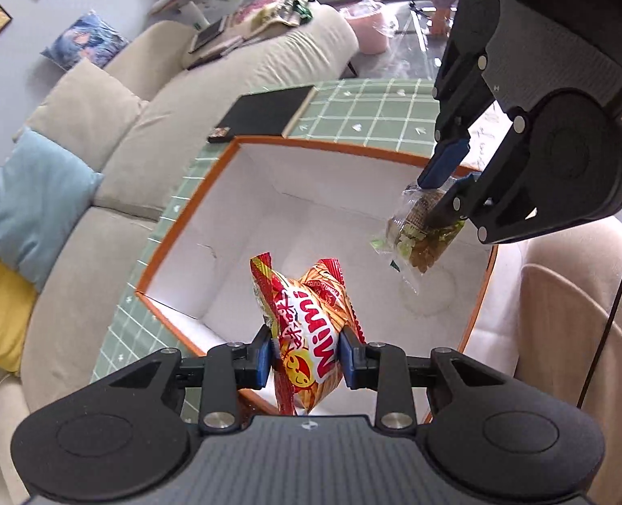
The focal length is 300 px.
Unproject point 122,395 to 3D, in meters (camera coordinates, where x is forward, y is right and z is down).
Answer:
(0.060, -0.049, 0.036)

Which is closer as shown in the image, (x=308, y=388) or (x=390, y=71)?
(x=308, y=388)

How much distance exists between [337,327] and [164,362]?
0.252 feet

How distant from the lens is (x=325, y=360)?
0.410ft

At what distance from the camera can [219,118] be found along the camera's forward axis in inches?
25.12

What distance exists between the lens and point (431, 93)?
15.93 inches

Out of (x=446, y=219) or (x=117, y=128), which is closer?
(x=446, y=219)

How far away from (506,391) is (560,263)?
169 millimetres

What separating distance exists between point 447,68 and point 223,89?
0.730 meters

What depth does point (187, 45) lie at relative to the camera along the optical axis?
110.5 cm

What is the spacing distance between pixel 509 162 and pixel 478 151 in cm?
27.6

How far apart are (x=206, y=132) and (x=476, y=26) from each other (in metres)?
0.639

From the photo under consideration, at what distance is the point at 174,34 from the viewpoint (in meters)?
1.053

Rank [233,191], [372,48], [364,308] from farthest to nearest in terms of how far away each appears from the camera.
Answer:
[372,48]
[233,191]
[364,308]

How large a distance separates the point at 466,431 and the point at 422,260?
150 mm

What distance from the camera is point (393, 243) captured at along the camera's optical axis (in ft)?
0.665

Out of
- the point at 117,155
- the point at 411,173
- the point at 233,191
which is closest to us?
the point at 411,173

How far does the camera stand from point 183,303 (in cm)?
33.9

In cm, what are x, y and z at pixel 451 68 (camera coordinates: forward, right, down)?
(13.0, 7.7, -10.2)

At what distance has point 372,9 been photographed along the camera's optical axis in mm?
1062

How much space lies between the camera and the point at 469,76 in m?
0.117

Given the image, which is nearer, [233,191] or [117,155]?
[233,191]

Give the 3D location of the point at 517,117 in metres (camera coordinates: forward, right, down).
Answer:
(0.089, 0.080, -0.053)
